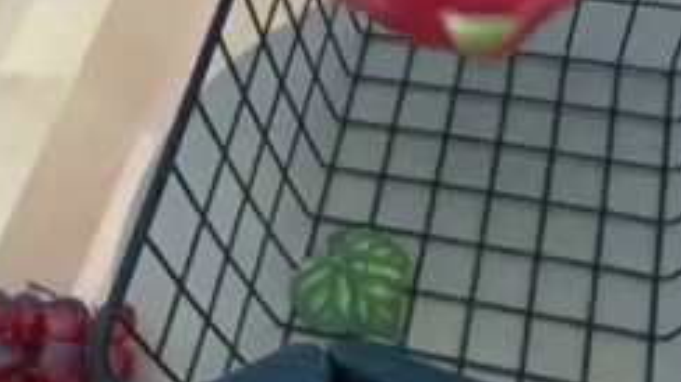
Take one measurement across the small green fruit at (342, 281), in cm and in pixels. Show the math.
Actual size ≈ 5.1 cm
Edges: (295, 279), (409, 286)
Apparent size = √((409 − 295)² + (286 − 279)²) = 114 px
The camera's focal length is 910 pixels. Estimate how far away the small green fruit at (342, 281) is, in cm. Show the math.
Distance = focal length × actual size ÷ apparent size = 910 × 5.1 ÷ 114 = 40.7 cm
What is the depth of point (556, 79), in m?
0.46
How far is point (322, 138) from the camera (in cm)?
46.2
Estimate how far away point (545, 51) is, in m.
0.47
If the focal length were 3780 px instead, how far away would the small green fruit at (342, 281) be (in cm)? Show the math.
Distance = focal length × actual size ÷ apparent size = 3780 × 5.1 ÷ 114 = 169.1 cm
